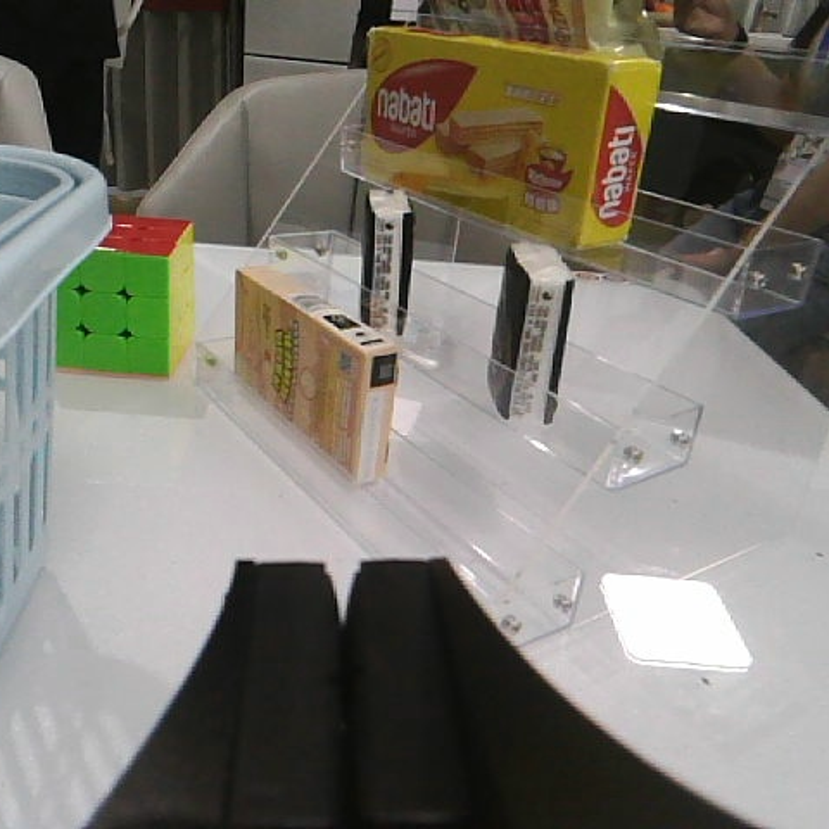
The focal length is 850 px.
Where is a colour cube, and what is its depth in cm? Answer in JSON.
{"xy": [128, 297], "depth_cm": 57.0}
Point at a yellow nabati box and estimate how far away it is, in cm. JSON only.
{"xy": [524, 137], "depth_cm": 44.3}
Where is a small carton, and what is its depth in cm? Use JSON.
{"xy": [323, 367], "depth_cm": 48.1}
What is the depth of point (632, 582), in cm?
43.0
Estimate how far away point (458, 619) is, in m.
0.098
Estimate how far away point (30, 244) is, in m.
0.250
